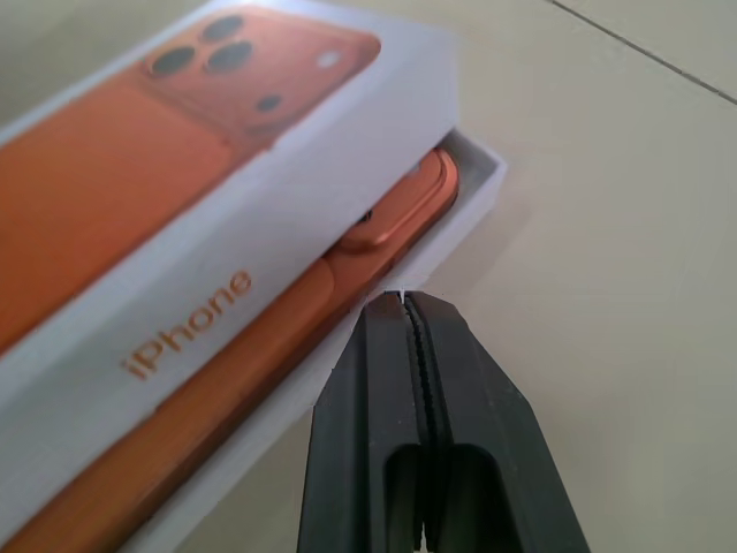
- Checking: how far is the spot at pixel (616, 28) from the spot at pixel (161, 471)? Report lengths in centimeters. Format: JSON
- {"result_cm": 22.3}
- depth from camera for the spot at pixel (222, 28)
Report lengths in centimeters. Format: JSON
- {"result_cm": 12.8}
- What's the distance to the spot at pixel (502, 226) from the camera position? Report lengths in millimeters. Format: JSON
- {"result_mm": 139}
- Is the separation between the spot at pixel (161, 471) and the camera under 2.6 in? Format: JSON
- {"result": false}
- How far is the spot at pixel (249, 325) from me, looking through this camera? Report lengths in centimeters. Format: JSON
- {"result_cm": 9.8}
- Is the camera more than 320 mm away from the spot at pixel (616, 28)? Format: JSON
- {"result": false}
